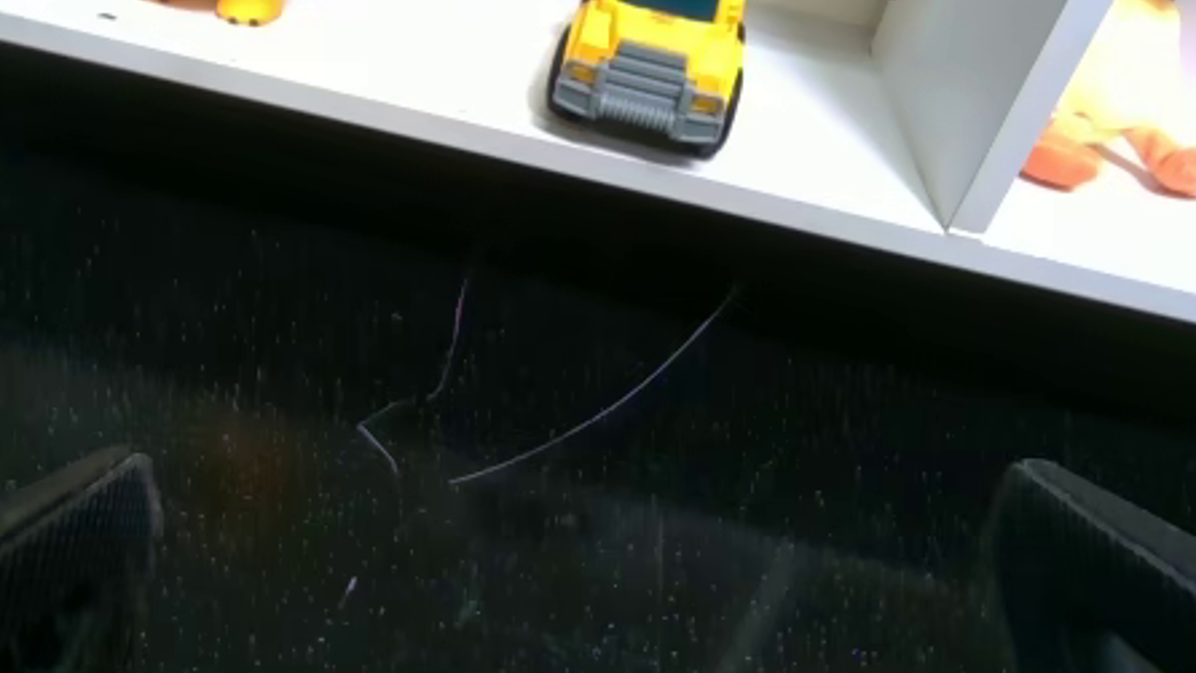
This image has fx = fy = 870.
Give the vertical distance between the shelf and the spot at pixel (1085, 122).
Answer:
0.7 inches
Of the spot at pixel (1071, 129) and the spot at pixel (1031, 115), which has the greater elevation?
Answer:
the spot at pixel (1031, 115)
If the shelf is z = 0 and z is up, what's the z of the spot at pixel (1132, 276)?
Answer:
0.0 inches
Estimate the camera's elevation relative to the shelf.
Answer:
5.7 inches
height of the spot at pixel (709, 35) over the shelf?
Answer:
1.8 inches
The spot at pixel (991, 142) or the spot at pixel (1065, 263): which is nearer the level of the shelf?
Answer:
the spot at pixel (1065, 263)
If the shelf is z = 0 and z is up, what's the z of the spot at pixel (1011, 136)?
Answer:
1.4 inches
